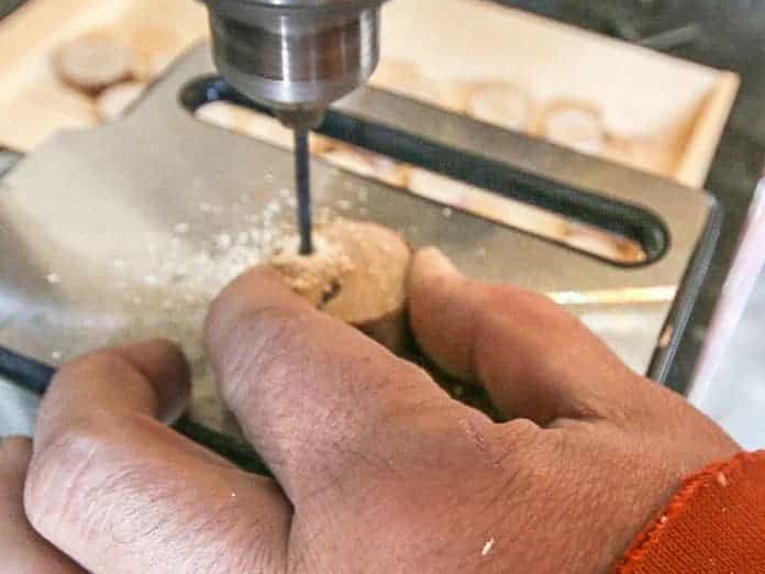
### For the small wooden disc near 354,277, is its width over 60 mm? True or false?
False.

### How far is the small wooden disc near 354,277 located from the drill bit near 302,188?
19 mm.

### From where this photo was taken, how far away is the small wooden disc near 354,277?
299 mm.

